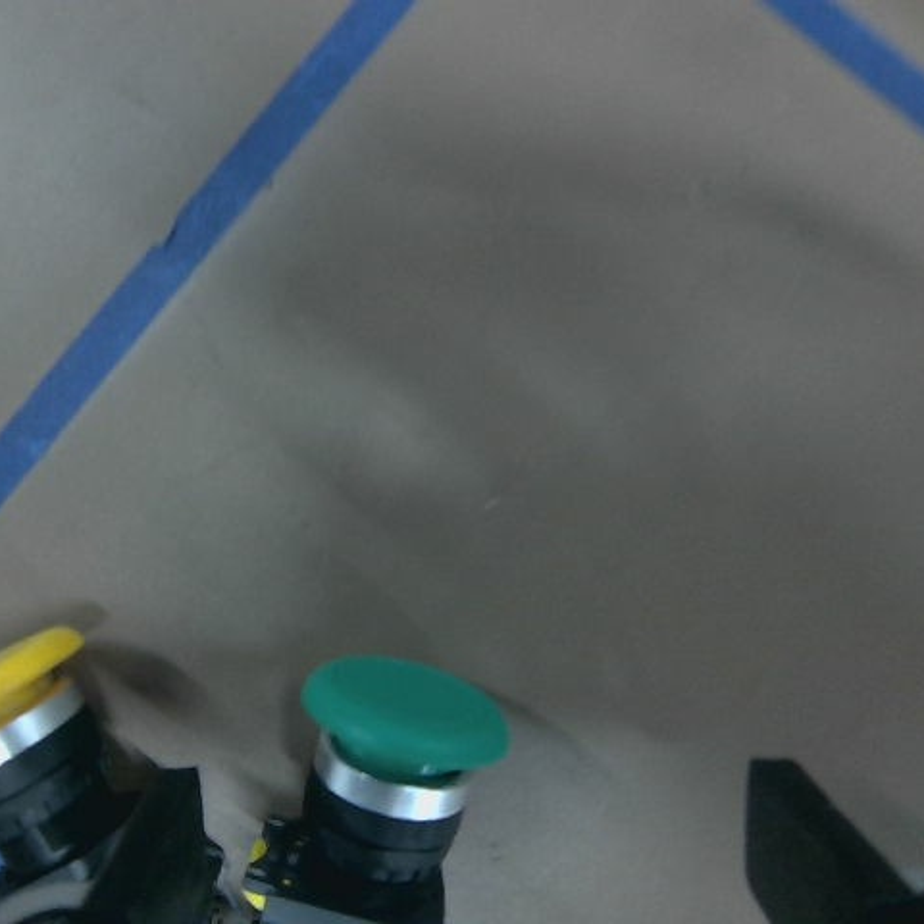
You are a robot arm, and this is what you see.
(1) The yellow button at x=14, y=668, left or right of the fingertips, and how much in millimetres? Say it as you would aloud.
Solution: Eighty-two millimetres to the left.
